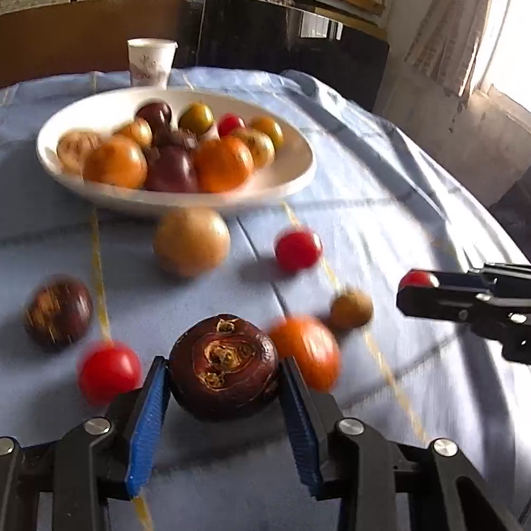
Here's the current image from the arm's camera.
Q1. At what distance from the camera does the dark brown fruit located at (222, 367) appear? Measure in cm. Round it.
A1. 11 cm.

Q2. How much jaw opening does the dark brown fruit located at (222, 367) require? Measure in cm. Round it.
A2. 4 cm.

